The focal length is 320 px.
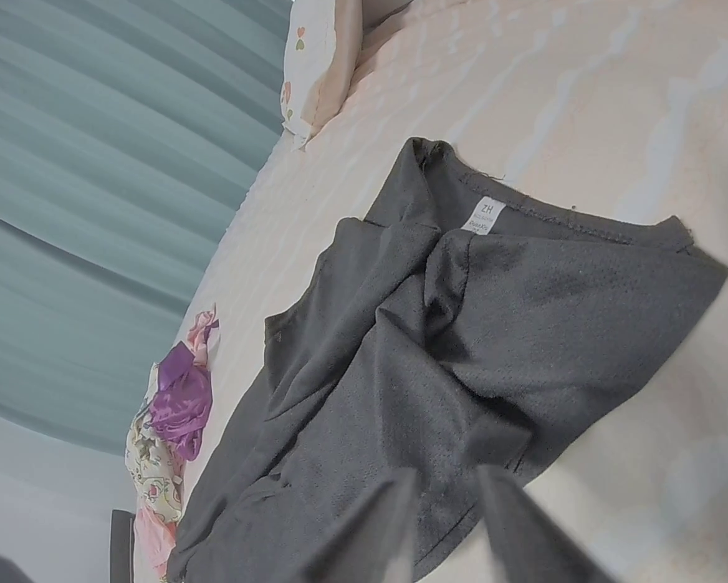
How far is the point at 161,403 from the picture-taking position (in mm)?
477

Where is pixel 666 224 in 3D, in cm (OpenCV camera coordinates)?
(10.2, -2.5, 7.9)

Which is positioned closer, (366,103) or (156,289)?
(366,103)

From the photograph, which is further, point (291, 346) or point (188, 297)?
point (188, 297)

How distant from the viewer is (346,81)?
0.56 meters

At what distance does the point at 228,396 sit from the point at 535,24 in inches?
21.14

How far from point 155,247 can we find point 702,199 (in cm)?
191.5

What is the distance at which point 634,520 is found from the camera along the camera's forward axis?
0.06 m

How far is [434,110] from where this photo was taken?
26.9 cm

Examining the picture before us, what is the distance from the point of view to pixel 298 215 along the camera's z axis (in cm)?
45.0

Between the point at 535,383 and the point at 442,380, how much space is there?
0.107 feet

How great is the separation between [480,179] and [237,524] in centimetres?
33.0

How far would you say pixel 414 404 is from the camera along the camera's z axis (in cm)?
11.4

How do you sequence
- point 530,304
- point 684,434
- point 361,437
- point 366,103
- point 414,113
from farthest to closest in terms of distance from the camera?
point 366,103 > point 414,113 > point 361,437 > point 530,304 > point 684,434

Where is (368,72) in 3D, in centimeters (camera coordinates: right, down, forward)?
(-0.8, -40.6, 54.1)

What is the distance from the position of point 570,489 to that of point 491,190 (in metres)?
0.15

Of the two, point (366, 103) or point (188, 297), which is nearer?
point (366, 103)

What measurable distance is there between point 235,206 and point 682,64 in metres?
1.71

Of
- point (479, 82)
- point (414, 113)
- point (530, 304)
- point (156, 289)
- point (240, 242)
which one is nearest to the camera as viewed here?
point (530, 304)

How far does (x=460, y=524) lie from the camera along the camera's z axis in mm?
93

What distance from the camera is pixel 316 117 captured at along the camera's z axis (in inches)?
21.98

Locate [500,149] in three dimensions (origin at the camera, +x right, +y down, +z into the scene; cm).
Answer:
(8.0, -8.8, 17.6)

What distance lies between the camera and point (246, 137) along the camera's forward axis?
143.1cm
